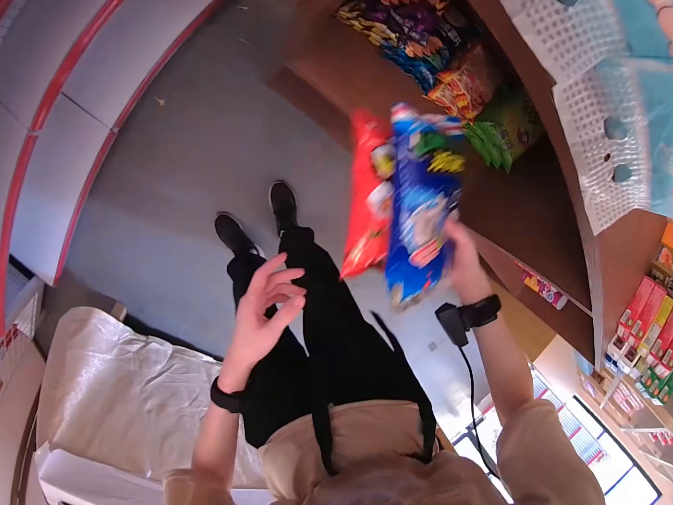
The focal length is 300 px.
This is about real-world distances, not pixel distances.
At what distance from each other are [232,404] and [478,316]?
36.8cm

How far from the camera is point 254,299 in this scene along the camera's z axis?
362 mm

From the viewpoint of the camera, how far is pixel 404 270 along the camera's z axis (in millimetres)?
311

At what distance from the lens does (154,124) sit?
83.5 centimetres

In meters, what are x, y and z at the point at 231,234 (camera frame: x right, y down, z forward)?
(-0.394, -0.067, 1.070)

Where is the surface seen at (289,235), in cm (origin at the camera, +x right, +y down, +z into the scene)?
(-16.3, -6.1, 102.7)

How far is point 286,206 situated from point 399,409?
32.11 inches

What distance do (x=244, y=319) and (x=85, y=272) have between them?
1189 mm

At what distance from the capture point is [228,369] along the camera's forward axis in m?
0.34

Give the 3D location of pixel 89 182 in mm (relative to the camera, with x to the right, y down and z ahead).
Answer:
(-843, -241, 725)

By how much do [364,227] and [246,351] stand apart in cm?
20.6

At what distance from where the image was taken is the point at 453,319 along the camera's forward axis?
41.6cm

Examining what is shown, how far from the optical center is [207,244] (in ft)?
3.48

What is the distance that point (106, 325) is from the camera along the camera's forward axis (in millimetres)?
872

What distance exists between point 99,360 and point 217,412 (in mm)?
790

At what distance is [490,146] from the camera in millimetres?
573

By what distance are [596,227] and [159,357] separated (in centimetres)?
131.8

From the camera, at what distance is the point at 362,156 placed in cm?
33.4
